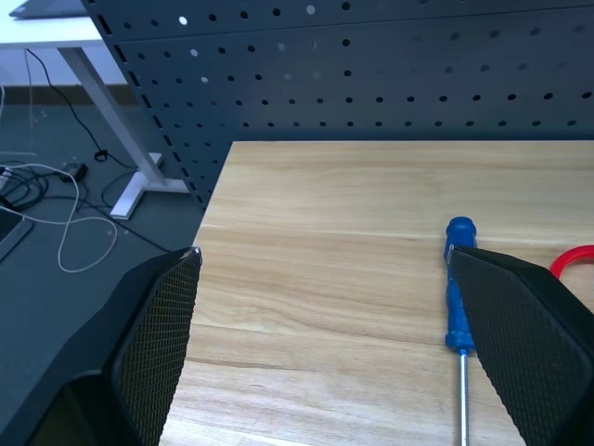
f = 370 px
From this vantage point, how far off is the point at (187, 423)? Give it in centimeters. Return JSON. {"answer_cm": 21.2}
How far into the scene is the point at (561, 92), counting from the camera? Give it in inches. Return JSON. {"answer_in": 10.2}
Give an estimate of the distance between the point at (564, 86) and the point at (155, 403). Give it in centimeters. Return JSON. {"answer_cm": 31.4}
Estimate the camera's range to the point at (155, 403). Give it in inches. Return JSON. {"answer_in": 2.7}
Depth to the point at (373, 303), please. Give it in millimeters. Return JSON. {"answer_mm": 239}
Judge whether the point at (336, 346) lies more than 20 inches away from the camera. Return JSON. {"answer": false}
